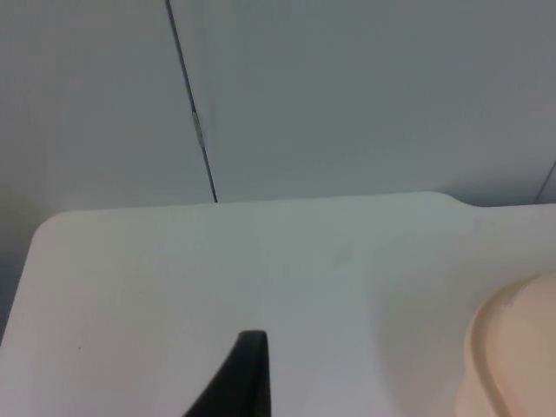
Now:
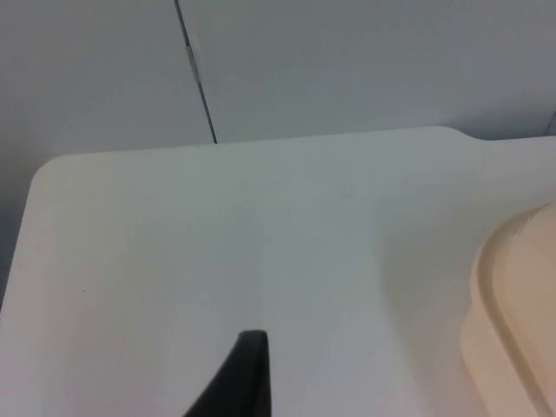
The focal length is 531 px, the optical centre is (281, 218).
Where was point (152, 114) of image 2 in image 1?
[156, 173]
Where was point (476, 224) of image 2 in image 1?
[471, 289]
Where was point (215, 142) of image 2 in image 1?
[216, 201]
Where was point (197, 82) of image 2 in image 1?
[201, 145]
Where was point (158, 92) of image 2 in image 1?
[163, 153]
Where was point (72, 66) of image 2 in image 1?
[81, 127]
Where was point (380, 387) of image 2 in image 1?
out of view
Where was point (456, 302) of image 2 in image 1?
[452, 368]
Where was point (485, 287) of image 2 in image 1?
[479, 354]
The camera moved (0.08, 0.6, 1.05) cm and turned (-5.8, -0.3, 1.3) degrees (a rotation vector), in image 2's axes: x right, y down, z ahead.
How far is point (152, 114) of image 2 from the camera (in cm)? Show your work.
Match in image 1: (156, 173)
Lens distortion: small
With the camera's turn undone = (156, 173) rotated by (5.8, 0.3, -1.3) degrees = (156, 121)
Shift in y = 121 - 114 = 7 px, too small to triangulate
Depth by eye ≈ 58.4 cm
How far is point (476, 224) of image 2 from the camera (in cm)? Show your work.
Match in image 1: (471, 289)
Lens distortion: small
With the camera's turn undone = (471, 289) rotated by (5.8, 0.3, -1.3) degrees = (474, 231)
Shift in y = 231 - 224 = 7 px, too small to triangulate
Depth by eye ≈ 55.2 cm
